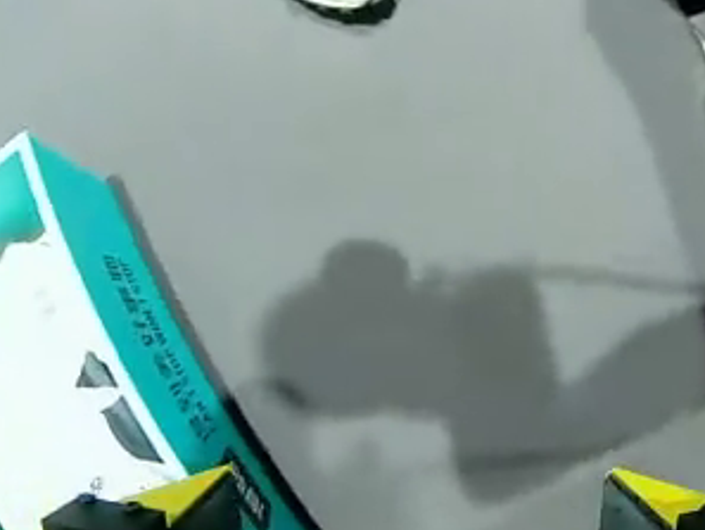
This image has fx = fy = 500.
(1) Depth reading at the spot at pixel <701, 158>? (Unit: m)
Solution: Approximately 0.43m.
(2) Does the spot at pixel <15, 345> lie farther from the camera than the spot at pixel <694, 124>? Return a boolean.
Solution: False
(3) The spot at pixel <105, 124> from the spot at pixel <701, 158>, distance? (Unit: m)
Solution: Approximately 0.58m.
(4) Looking at this photo, what's the depth of the spot at pixel <105, 124>? (Unit: m)
Solution: Approximately 0.40m.
